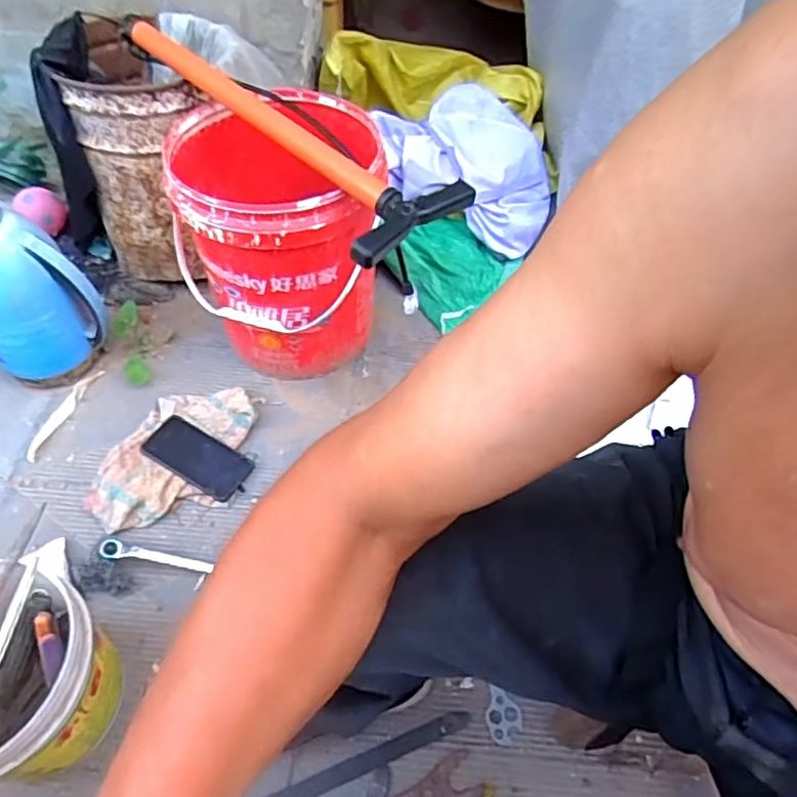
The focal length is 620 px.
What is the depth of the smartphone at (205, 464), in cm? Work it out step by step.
Edges: (151, 433), (242, 488)
Actual size across the line of sight ~ 15.7 cm
Size in the image = sqrt((242 - 151)**2 + (488 - 433)**2) = 106 px
Depth = focal length * actual size / size in the image = 620 * 15.7 / 106 = 91.8 cm
